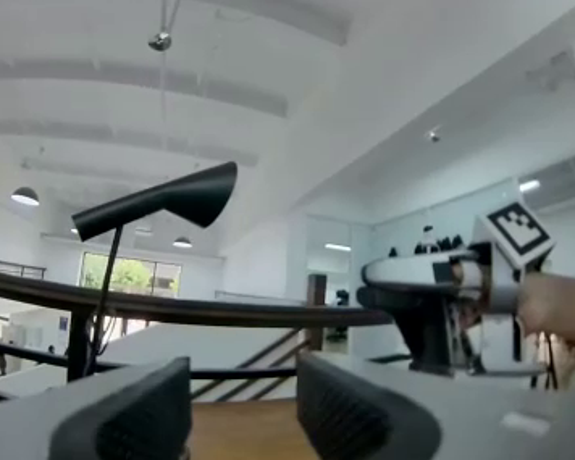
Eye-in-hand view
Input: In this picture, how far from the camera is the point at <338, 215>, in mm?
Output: 4525 mm
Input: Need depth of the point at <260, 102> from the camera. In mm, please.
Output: 3641 mm
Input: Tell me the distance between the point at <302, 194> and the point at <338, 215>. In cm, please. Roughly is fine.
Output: 148 cm
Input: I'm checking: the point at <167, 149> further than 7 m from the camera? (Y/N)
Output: N
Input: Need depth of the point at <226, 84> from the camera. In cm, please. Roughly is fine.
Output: 327 cm
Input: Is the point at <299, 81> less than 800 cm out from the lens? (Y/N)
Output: Y
